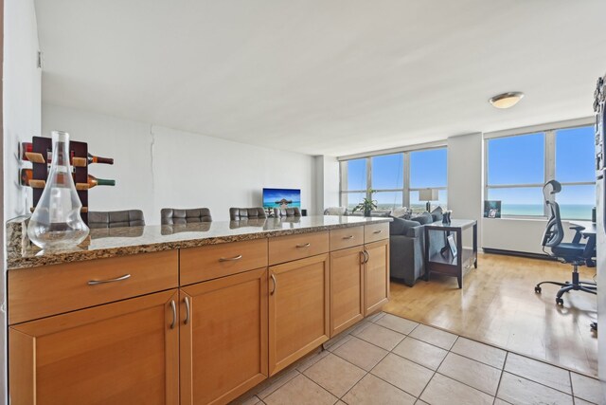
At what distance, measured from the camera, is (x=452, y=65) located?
8.32 ft

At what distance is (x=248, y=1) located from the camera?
1744 mm

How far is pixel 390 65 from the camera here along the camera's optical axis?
2.56 metres

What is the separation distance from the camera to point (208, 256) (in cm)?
112

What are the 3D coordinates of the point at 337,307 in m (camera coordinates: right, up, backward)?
(0.24, -0.74, -1.79)

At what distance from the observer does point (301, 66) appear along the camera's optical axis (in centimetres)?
259

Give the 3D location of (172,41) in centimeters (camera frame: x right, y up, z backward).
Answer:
(-111, 138, -218)

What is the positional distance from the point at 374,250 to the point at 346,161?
6.53 metres

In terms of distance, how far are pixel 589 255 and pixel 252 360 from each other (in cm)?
338

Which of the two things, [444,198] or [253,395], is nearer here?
[253,395]

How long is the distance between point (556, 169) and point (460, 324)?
4.41 meters

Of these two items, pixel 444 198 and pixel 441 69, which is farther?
pixel 444 198

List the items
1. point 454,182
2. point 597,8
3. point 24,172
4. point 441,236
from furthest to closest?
point 454,182 → point 441,236 → point 597,8 → point 24,172

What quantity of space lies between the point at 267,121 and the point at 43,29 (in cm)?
284

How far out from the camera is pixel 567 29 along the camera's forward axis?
78.7 inches

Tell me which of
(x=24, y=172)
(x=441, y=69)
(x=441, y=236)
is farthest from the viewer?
(x=441, y=236)

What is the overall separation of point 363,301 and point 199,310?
135 centimetres

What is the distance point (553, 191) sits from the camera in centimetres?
278

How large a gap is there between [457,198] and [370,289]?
14.3 ft

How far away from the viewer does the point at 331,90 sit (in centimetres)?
316

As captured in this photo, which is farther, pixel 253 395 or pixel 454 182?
pixel 454 182

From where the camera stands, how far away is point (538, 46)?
7.23ft

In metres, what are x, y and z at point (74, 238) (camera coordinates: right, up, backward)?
(-0.85, -0.13, -0.94)
